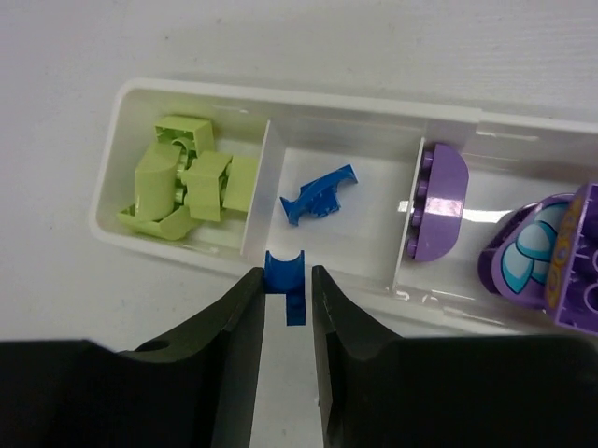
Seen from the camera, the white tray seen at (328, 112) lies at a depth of 18.9 cm.
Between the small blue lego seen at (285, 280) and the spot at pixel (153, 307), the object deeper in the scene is the spot at pixel (153, 307).
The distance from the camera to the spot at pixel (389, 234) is 22.7 cm.
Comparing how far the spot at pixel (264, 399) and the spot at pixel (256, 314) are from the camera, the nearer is the spot at pixel (256, 314).
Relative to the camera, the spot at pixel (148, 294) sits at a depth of 27.0 cm.
